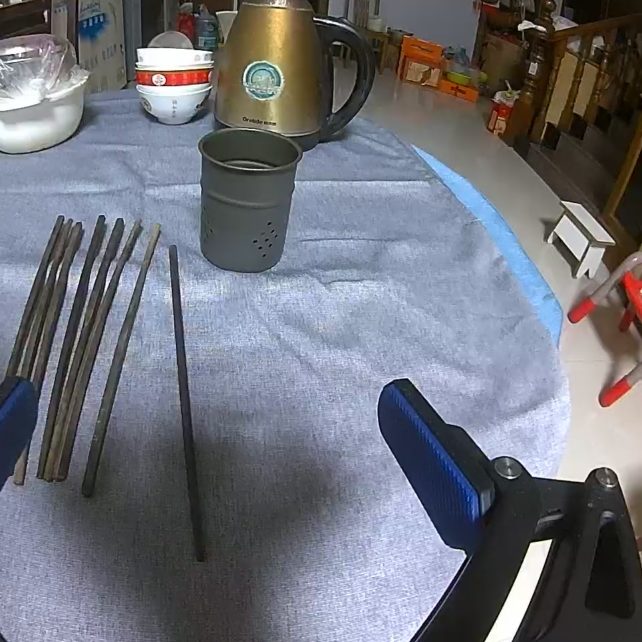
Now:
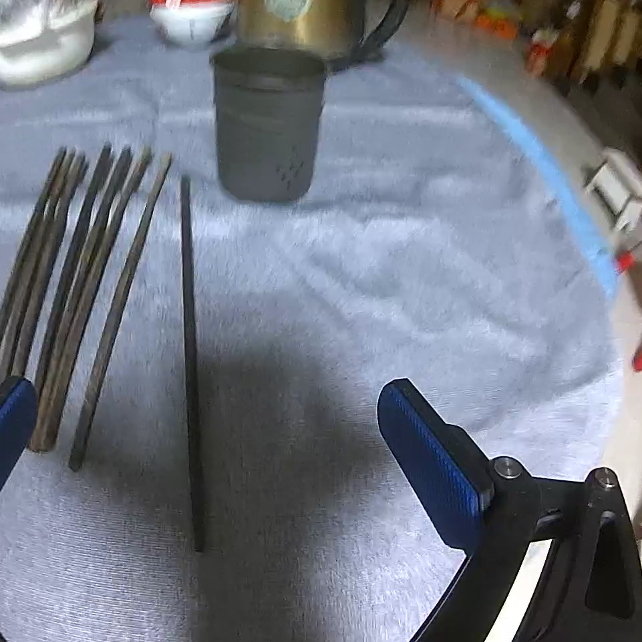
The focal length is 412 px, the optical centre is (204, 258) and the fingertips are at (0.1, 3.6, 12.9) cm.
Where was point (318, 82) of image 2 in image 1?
[291, 163]
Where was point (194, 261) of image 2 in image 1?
[183, 320]
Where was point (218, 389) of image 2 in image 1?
[209, 426]
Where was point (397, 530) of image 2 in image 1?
[371, 536]
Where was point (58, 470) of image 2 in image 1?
[71, 497]
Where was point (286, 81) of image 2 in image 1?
[263, 164]
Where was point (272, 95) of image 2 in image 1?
[250, 175]
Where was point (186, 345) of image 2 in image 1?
[180, 390]
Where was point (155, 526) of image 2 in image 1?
[160, 541]
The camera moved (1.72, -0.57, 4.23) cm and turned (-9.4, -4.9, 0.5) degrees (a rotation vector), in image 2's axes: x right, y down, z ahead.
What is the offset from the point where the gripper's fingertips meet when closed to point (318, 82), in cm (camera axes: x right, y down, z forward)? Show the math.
Match in image 1: (291, 163)
Lens distortion: too large to triangulate
Depth by eye ≈ 23.4 cm
Right of the camera ≈ 7.2 cm
Down from the camera ≈ -11.0 cm
Offset = (right, down, depth) - fingertips = (7.2, -11.0, 23.4) - (0.1, 3.6, 12.9) = (7.1, -14.6, 10.5) cm
Between the fingers? no
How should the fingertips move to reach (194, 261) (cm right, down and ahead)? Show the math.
Match in image 1: (183, 320)
Lens distortion: small
Without the rotation = (183, 320) rotated by (9.4, 4.9, -0.5) degrees = (219, 252)
Parallax in x = 219 - 194 = 25 px
Pixels from centre = 219 - 204 = 15 px
Depth = (focal length × move right - pixels from centre × move ahead) / parallax = (412 × 1.72 - 15 × 4.23) / 25 = (708.64 - 63.45) / 25 = 645.19 / 25 = 25.8 cm
Right of the camera = (x - centre x) × depth / focal length = (194 - 204) × 25.8 / 412 = -0.6 cm
Down from the camera = (y - centre y) × depth / focal length = (261 - 258) × 25.8 / 412 = 0.2 cm
Offset = (right, down, depth) - fingertips = (-0.6, 0.2, 25.8) - (0.1, 3.6, 12.9) = (-0.7, -3.4, 12.9) cm
Between the fingers? no
